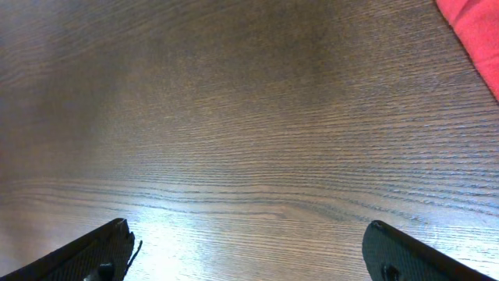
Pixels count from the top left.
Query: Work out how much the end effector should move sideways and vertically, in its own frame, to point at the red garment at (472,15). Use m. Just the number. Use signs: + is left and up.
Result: -0.119, 0.076
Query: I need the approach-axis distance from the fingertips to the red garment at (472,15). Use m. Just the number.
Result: 0.078
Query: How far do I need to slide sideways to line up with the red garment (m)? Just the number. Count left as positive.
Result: -0.119
